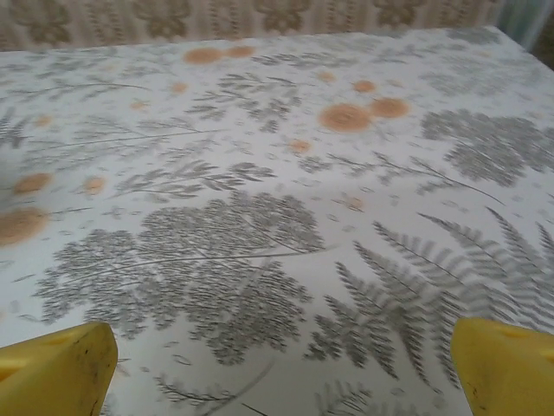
From this vantage point, how far off is the spot at column 496, row 265?
a. 180 mm
b. 90 mm
c. 360 mm
=> a
Work out whether the spot at column 220, row 87 or the spot at column 254, row 390 is the more distant one.
a. the spot at column 220, row 87
b. the spot at column 254, row 390
=> a
Camera-to-spot at column 221, row 125 range?
a. 272 mm
b. 501 mm
=> a
How much farther from the camera is the spot at column 260, row 22 than the spot at column 163, row 209?
a. 1141 mm
b. 636 mm
c. 354 mm
d. 197 mm
=> d
What is the distance between the spot at column 220, row 87 and the spot at column 221, row 125, measured point to point?
a. 60 mm
b. 42 mm
=> a
Could you work out the distance between the spot at column 254, row 390 and the spot at column 496, row 265?
a. 69 mm
b. 34 mm
c. 141 mm
d. 16 mm
=> c
